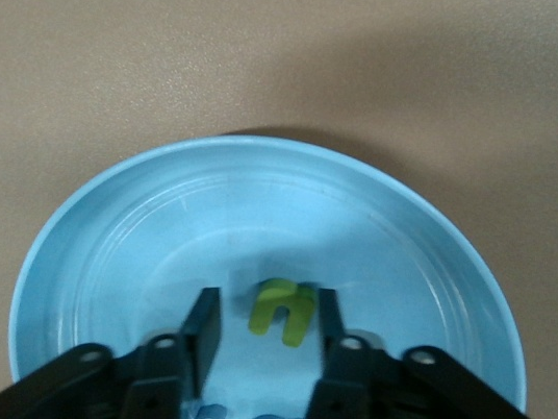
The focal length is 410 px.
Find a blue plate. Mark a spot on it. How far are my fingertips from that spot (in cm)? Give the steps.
Where the fingertips would meet: pixel (267, 326), depth ≈ 16.4 cm
Blue plate: pixel (232, 213), depth ≈ 16.3 cm
Forward = object depth − fingertip depth = 16.3 − 16.4 = -0.1 cm
Right of the fingertips ≈ -1.4 cm
Down from the fingertips ≈ -4.6 cm
Distance = √(forward² + right² + down²) = √((-0.1)² + (-1.4)² + (-4.6)²) = 4.8 cm
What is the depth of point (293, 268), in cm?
16.6
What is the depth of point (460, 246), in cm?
13.1
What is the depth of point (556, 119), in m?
0.146
